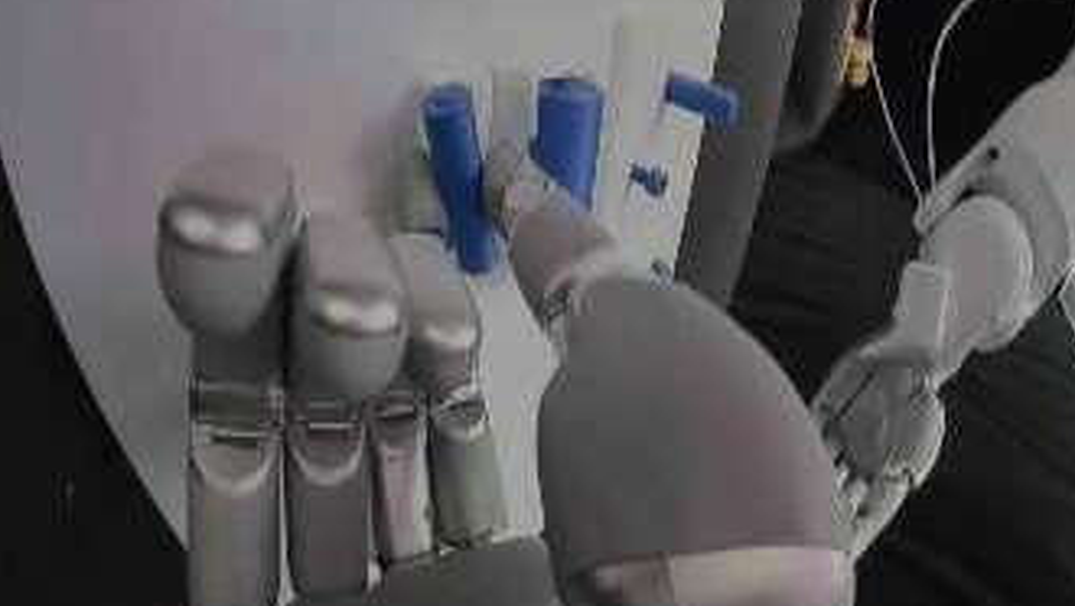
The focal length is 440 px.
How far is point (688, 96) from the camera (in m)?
0.230
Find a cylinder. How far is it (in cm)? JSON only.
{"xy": [571, 125], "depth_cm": 14.7}
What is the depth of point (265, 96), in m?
0.098
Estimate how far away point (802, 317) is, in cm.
136.9
